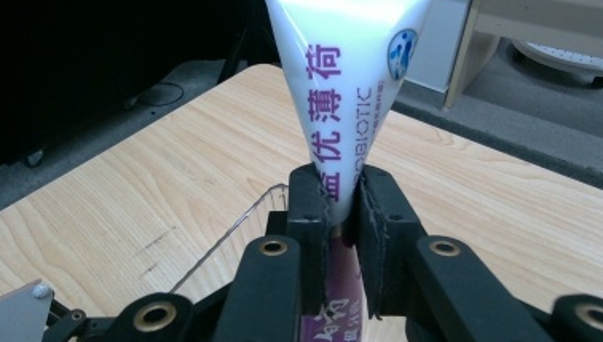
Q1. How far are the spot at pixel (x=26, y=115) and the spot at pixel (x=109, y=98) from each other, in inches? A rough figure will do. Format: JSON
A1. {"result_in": 12}

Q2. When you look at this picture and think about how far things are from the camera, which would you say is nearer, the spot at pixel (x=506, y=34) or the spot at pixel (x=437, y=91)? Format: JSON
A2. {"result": "spot at pixel (x=506, y=34)"}

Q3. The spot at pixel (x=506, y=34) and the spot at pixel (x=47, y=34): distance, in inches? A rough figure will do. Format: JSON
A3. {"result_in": 60}

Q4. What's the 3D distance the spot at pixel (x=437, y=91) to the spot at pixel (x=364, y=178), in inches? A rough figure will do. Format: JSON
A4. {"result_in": 56}

